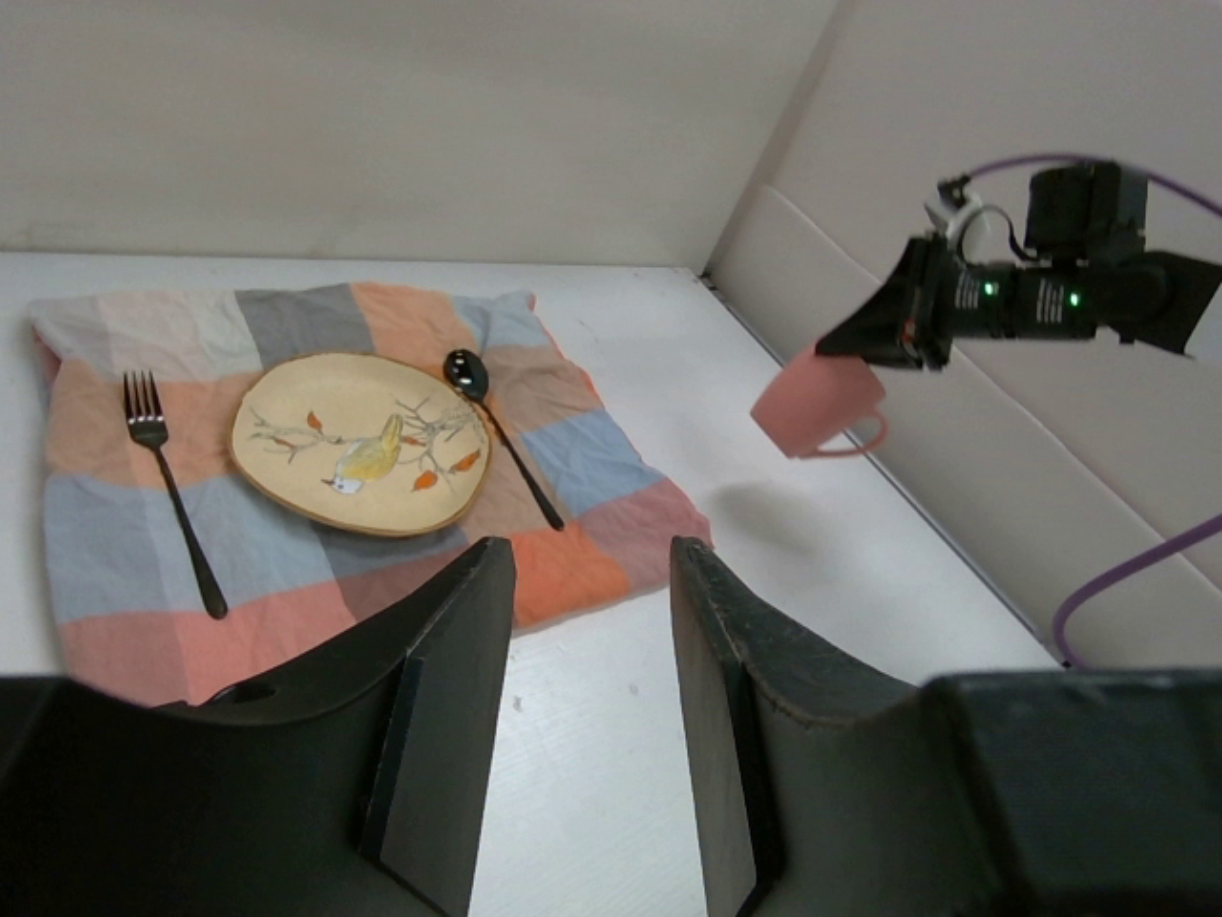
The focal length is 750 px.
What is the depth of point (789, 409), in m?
0.659
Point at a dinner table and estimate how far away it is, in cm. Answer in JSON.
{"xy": [764, 507], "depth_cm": 75.4}
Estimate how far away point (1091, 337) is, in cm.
52.0
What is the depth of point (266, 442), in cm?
55.4
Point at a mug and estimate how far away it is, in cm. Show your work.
Location: (820, 400)
Edge pixels: (781, 452), (872, 371)
Size in the image = sqrt((872 - 781)^2 + (452 - 371)^2) = 122 px
Actual size: about 10.5 cm
Depth = focal length * actual size / size in the image = 750 * 10.5 / 122 = 64.5 cm
